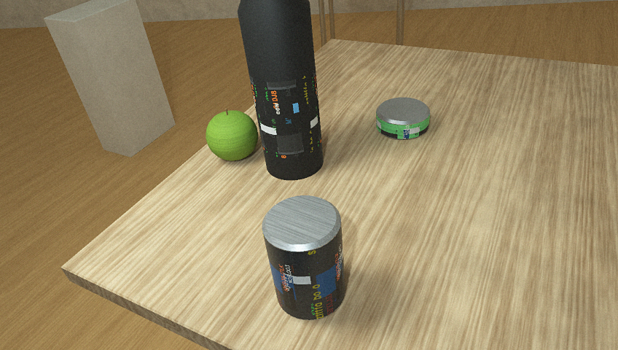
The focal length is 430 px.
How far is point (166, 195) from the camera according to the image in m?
0.624

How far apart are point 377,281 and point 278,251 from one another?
144mm

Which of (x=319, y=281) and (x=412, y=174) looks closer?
(x=319, y=281)

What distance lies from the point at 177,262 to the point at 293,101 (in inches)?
9.62

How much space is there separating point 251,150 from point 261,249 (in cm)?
18.9

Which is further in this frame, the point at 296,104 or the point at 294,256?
the point at 296,104

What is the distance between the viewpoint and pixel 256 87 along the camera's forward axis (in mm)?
550

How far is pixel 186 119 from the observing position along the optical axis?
81.30 inches

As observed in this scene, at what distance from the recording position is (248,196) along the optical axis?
1.982 ft

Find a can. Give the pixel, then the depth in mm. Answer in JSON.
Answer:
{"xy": [305, 256], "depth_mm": 375}

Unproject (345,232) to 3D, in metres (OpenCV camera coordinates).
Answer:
(0.045, 0.072, 0.531)

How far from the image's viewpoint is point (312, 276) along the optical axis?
0.393 metres

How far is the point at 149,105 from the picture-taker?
1.862 metres

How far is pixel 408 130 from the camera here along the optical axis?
66.5cm

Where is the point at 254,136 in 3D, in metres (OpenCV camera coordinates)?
(-0.082, -0.058, 0.653)

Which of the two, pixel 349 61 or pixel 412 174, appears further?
pixel 349 61

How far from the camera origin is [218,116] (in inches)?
25.50

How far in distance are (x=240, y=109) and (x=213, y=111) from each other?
0.439 ft
